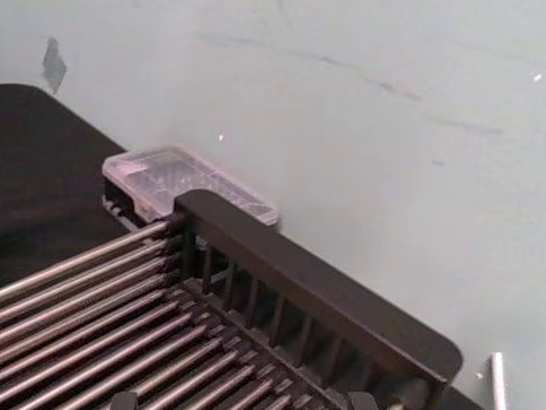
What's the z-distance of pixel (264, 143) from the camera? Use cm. about 45.3 centimetres
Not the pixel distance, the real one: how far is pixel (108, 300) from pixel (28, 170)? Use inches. about 10.5 inches
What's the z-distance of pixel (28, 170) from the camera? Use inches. about 21.4 inches
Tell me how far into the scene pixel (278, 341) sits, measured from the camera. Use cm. about 34.8 centimetres
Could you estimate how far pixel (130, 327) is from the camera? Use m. about 0.350 metres
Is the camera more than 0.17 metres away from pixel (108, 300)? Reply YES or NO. YES
